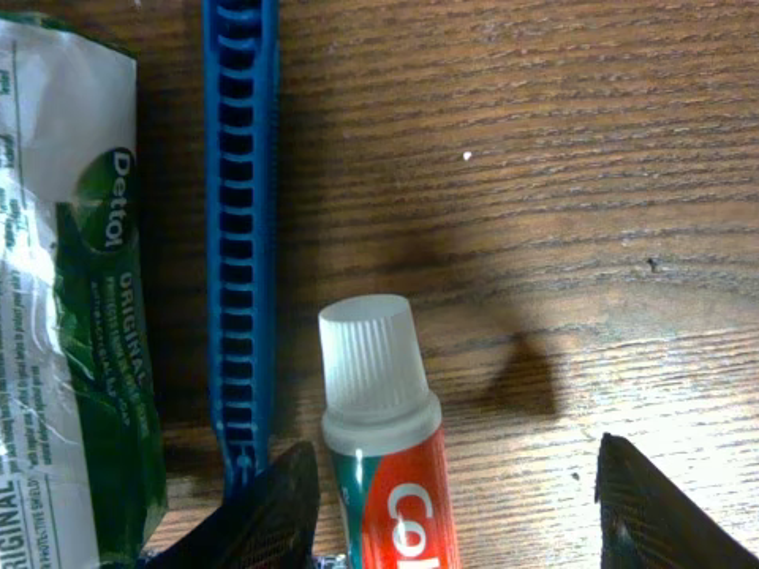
Tell me how much farther the gripper must advance to line up with the blue comb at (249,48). (Unit: millimetres) Roughly is fine. Answer: It's 19mm.
Do I correct left or right to get aligned with the green-and-white packet? Answer: From what I can see, left.
In this wrist-cam shot, is the blue comb on the left or the right side of the fingers? Answer: left
Self-check: in my camera frame, up or down to aim at the blue comb? Answer: Looks like up.
Compute the depth of the green-and-white packet in camera coordinates. (Unit: millimetres) Roughly is fine. Answer: About 77mm from the camera.
